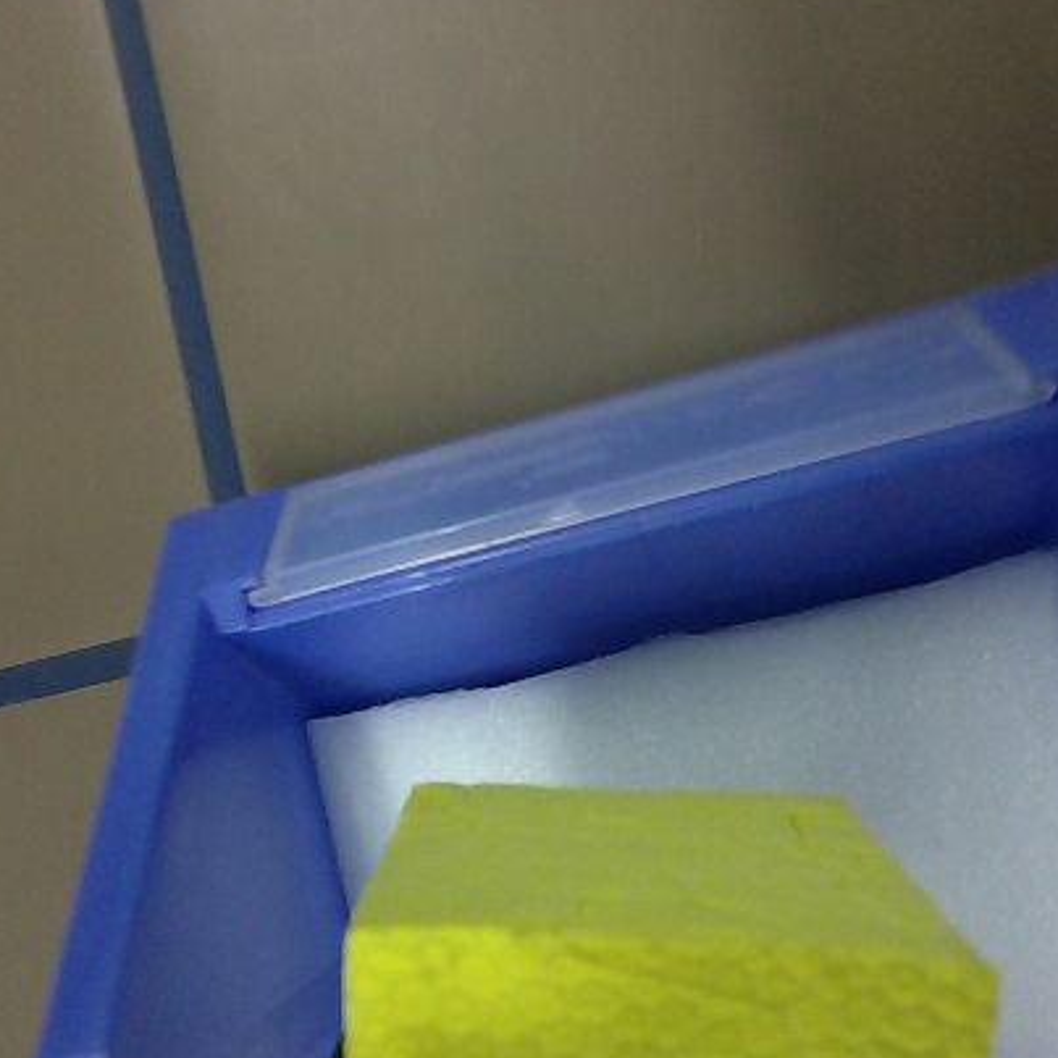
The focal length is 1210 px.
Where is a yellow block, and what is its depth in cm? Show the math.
Location: (657, 1009)
Endpoints: (347, 1005), (993, 1005)
Span in pixels = 993 - 347 = 646 px
True span ≈ 6.4 cm
Distance from the camera = focal length * true span / span in pixels = 1210 * 6.4 / 646 = 12.0 cm
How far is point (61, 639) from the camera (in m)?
0.320
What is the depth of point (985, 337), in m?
0.231
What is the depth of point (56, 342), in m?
0.322
